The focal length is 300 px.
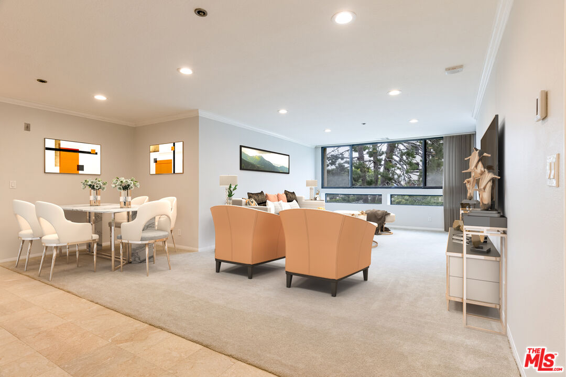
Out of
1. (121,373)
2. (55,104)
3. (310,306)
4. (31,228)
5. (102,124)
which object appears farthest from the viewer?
(102,124)

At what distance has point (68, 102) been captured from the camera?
4.97 meters

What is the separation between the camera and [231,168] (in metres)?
6.28

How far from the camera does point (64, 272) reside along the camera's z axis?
404 centimetres

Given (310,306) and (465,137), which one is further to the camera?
(465,137)

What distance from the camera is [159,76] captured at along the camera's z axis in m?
3.84

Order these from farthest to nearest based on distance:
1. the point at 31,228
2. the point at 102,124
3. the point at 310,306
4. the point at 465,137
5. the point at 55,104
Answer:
the point at 465,137, the point at 102,124, the point at 55,104, the point at 31,228, the point at 310,306

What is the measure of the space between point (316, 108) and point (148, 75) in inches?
109

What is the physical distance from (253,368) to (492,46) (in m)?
3.52

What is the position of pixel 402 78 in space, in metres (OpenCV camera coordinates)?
(1.52, -1.40, 3.86)

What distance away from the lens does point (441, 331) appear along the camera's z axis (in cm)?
236

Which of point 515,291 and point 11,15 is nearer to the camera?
point 515,291

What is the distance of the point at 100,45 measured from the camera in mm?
2986

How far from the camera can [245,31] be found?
9.01 feet

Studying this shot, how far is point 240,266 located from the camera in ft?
14.4

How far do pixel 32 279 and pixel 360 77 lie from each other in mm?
4767

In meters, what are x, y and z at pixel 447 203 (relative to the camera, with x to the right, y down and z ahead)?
(4.19, 0.38, 7.71)

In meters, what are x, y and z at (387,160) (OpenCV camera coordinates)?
(3.04, -0.82, 8.87)

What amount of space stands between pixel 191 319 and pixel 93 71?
10.3 feet

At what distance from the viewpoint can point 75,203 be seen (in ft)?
18.2

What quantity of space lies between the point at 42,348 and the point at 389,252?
4.78 metres

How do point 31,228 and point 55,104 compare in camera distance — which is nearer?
point 31,228

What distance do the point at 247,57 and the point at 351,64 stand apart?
3.89 feet
